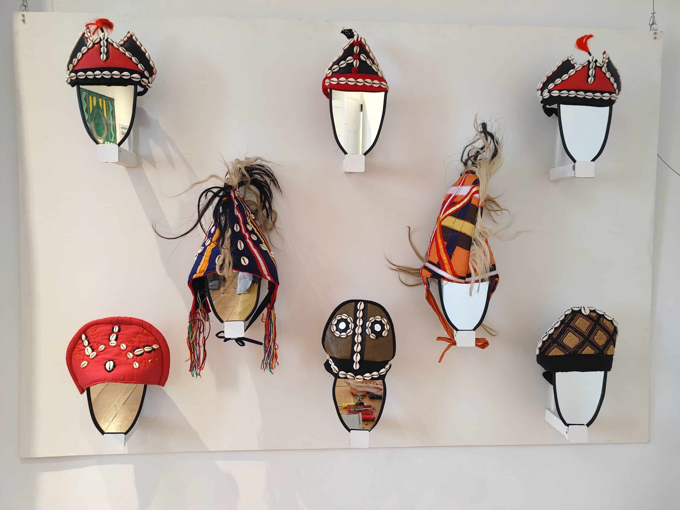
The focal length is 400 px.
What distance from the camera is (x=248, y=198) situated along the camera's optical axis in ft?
3.58

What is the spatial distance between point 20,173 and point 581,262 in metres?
1.58

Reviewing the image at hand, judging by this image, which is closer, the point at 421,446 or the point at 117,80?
the point at 117,80

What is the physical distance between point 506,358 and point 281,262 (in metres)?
0.70

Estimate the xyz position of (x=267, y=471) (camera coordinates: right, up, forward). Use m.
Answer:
(-0.21, -0.63, 1.15)

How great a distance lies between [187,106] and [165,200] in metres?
0.26

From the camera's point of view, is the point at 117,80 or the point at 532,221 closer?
the point at 117,80

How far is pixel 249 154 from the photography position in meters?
1.10

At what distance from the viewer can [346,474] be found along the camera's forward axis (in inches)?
45.8

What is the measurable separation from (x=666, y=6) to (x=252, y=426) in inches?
67.6

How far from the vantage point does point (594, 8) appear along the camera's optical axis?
1163mm

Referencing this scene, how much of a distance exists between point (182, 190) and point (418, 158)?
0.66 meters

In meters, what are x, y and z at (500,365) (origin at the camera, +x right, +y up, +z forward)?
(0.47, -0.32, 1.15)

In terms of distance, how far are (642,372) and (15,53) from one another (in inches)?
77.6

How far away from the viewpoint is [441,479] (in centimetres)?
118

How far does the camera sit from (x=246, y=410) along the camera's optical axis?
1117mm

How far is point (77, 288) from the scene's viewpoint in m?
1.09

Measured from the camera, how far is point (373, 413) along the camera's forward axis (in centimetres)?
105

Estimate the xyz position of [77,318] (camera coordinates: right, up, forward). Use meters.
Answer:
(-0.72, -0.17, 1.09)

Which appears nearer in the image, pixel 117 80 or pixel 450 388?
pixel 117 80

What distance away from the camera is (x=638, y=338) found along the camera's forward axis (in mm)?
1171
